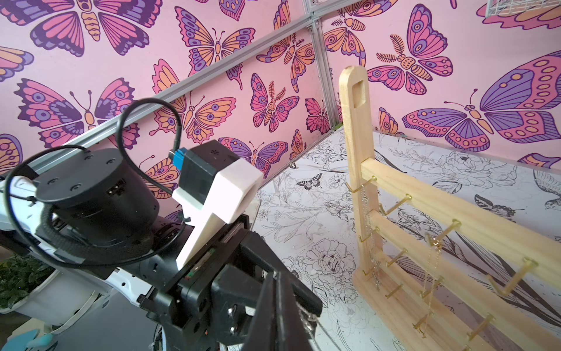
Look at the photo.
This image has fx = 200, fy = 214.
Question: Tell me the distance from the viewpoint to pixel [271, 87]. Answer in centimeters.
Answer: Estimated at 71.8 centimeters.

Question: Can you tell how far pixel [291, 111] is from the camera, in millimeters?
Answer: Its depth is about 793 millimeters.

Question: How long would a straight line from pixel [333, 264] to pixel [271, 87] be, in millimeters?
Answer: approx 573 millimeters

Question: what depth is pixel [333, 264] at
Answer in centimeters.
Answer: 43.5 centimeters.

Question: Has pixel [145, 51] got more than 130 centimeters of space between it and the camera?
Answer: No

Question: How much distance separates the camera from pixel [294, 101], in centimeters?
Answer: About 78.6 centimeters.

